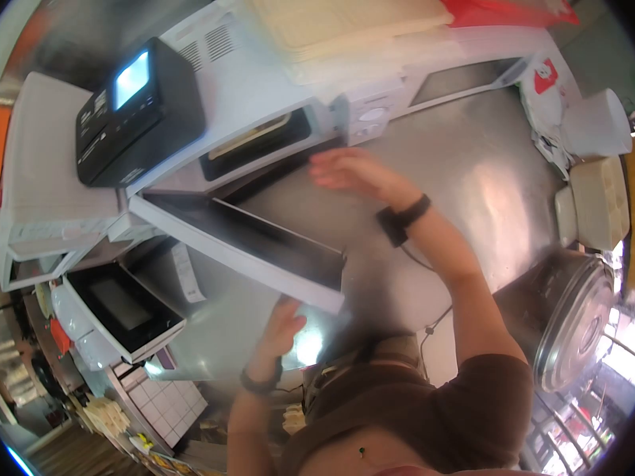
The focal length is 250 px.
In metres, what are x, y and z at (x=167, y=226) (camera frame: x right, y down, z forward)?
(-0.213, -0.014, 0.301)

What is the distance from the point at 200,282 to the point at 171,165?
41.3cm

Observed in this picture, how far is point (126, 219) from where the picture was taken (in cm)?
32.7

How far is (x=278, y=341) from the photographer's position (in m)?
0.319

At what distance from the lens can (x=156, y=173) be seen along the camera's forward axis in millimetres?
288

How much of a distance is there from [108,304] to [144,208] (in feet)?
1.301

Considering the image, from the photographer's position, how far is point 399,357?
1.441ft

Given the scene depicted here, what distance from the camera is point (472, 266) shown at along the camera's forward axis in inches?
12.16

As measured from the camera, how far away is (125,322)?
43.5 centimetres

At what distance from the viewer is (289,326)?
32.2 centimetres

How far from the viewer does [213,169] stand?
49.6 cm

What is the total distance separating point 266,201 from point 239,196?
6.4 centimetres

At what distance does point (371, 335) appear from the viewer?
55.2cm

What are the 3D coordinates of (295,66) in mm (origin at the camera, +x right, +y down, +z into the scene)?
(-25, -211, 247)

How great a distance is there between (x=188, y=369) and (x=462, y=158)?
0.994 meters

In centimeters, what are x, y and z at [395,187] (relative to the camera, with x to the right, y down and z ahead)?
(12.1, -7.7, 35.9)

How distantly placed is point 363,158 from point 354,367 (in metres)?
0.386
